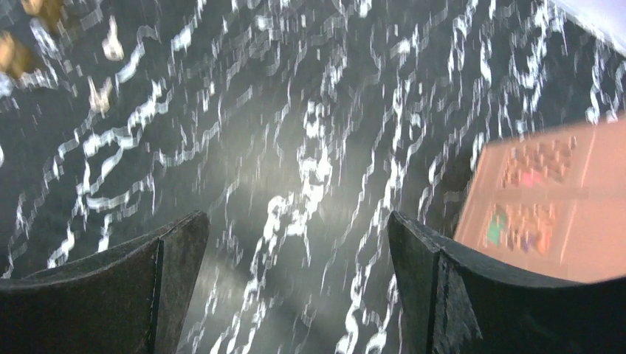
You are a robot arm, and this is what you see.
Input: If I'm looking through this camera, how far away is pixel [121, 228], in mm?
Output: 354 millimeters
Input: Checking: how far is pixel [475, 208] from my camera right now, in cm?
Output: 44.4 centimeters
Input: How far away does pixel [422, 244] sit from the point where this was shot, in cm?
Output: 10.2 centimeters
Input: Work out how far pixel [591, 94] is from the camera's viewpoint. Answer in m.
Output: 0.545 meters
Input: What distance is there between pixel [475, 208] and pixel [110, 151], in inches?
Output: 18.4 inches
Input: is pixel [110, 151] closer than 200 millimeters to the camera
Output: no
